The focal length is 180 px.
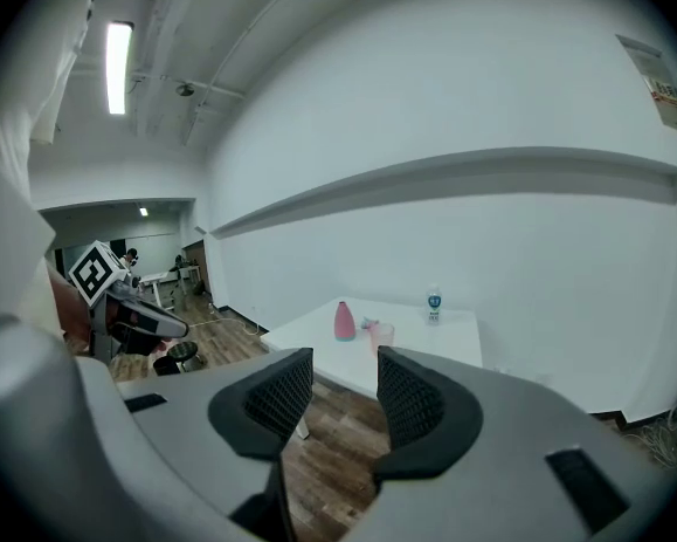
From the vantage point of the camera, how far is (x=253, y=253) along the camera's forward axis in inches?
81.87

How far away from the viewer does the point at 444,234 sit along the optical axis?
2.590ft

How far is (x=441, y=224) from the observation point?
79.1 centimetres

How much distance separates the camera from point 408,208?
88.2 cm

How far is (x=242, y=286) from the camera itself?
2482 mm

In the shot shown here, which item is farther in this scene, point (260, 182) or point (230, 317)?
point (230, 317)

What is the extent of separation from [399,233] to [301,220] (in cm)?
84.4

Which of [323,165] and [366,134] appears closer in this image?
[366,134]

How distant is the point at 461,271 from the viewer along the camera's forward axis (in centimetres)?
76.6

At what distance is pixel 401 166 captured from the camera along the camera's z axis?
2.470 feet

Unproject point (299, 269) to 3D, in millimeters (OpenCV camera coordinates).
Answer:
(-339, -9, 1535)

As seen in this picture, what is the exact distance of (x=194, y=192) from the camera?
2615 mm

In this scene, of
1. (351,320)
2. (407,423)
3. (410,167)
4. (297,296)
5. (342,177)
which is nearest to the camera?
(407,423)

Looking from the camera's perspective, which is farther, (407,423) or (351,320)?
(351,320)

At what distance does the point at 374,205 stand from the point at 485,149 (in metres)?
0.640

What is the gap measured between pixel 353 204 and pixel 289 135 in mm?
789

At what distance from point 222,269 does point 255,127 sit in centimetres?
254.9

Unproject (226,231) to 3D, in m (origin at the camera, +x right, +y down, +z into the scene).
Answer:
(-1.881, -0.651, 2.653)

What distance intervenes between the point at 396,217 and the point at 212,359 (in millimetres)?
2318

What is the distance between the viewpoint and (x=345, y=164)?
2.940 feet

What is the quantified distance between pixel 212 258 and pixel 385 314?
3.433 meters

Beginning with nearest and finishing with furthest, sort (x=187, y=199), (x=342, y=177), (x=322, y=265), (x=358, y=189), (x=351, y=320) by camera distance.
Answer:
(x=351, y=320)
(x=342, y=177)
(x=358, y=189)
(x=322, y=265)
(x=187, y=199)

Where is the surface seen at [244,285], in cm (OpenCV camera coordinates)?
(-135.7, 21.0, 241.2)
